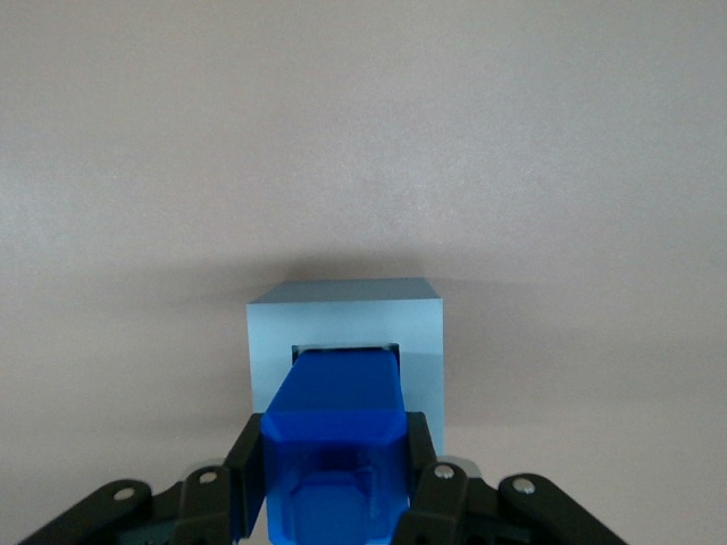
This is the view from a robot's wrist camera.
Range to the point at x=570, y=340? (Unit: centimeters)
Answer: About 28.1 centimeters.
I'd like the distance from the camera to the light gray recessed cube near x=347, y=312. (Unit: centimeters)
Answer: 20.1 centimeters from the camera.
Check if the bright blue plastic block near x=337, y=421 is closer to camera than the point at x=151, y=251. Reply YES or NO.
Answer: YES
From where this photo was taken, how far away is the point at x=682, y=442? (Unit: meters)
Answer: Maybe 0.288 meters.
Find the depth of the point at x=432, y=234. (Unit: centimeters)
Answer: It's roughly 27.4 centimeters from the lens.
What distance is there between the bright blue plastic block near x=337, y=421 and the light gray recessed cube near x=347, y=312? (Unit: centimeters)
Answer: roughly 7.0 centimeters
